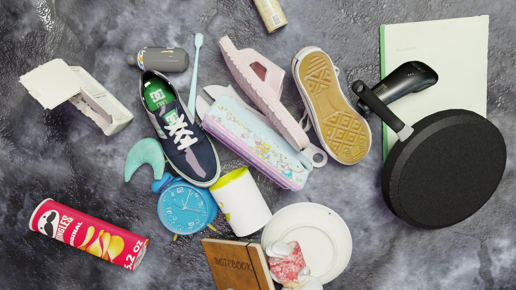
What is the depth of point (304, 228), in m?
0.712
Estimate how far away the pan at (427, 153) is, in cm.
62.0
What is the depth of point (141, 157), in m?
0.696
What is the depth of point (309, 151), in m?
0.694
